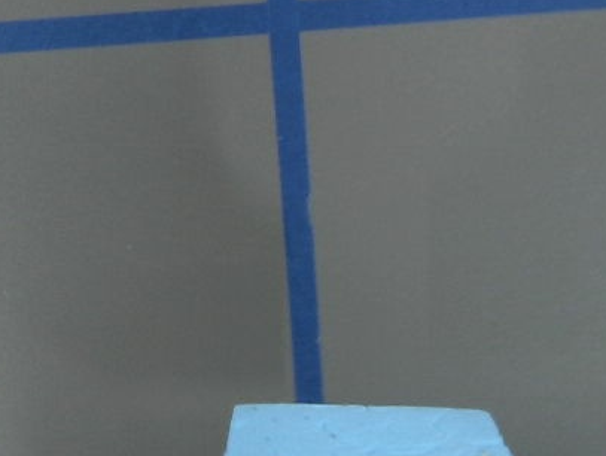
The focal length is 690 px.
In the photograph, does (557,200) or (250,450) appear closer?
(250,450)

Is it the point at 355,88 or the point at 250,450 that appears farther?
the point at 355,88

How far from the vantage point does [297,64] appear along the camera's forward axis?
0.228 metres

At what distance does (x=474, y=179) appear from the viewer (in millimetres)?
237

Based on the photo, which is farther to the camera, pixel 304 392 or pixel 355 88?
pixel 304 392

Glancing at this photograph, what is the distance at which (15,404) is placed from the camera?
0.251 meters

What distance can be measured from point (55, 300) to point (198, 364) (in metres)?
0.054

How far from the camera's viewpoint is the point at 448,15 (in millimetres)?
225

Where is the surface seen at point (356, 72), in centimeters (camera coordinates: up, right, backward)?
(5.2, 1.8, -22.9)

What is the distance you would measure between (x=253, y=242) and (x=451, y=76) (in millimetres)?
88

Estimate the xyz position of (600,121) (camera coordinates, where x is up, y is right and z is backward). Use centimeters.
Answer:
(3.6, 10.2, -23.3)

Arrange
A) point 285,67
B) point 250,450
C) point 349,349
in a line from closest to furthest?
point 250,450 < point 285,67 < point 349,349

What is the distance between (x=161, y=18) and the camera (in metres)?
0.224

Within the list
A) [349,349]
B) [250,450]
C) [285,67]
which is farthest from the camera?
[349,349]

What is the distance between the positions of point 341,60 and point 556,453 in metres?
0.163

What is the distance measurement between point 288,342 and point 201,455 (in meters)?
0.053

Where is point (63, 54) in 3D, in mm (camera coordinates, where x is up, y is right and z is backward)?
(57, -79, -226)

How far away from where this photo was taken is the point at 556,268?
24.4 cm

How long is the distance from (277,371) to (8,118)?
12.7 centimetres

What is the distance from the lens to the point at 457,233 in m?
0.241

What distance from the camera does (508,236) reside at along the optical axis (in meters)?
0.241

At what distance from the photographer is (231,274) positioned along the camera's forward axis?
0.796 feet

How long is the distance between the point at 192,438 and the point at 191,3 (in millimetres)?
152
